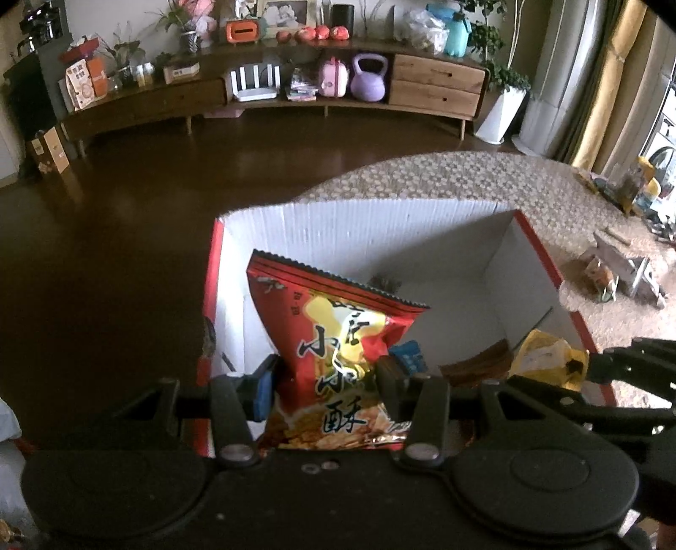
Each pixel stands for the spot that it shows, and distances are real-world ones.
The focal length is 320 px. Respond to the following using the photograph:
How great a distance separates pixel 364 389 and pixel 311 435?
0.032 meters

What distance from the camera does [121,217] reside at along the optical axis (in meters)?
1.133

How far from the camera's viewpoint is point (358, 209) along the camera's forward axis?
25.0 cm

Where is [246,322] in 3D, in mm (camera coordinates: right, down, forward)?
(-82, 33, 299)

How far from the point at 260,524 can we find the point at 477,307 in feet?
1.068

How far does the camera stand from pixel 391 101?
1.391 m

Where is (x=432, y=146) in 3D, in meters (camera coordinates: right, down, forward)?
(0.530, -0.741, 1.465)

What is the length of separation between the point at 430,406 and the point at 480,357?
0.187 m

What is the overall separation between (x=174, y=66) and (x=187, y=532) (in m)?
1.821

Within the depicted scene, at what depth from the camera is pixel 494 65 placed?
1.177 metres

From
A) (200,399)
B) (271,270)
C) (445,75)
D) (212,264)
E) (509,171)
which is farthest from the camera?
(445,75)

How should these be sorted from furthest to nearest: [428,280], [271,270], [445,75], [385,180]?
[445,75], [385,180], [428,280], [271,270]

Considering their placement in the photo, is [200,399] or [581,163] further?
[581,163]

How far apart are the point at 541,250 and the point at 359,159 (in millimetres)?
1254

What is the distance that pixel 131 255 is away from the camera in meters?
1.014

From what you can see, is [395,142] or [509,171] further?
[395,142]

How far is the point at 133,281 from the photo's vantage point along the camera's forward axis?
0.951 meters

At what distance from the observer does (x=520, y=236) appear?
0.848 ft

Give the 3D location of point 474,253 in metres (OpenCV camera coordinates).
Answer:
(0.150, -0.037, 0.305)

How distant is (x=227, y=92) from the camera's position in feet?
4.367

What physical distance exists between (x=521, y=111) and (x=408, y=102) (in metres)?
0.822

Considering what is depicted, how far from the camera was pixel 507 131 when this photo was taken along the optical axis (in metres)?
1.632

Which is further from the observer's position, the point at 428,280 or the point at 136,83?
the point at 136,83
